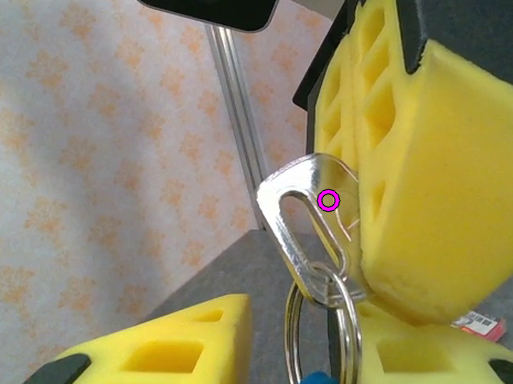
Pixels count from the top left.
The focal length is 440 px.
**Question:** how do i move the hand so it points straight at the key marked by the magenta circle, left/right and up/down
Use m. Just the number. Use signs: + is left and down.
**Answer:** (-0.007, -0.033)

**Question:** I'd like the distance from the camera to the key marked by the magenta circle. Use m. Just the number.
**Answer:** 0.072

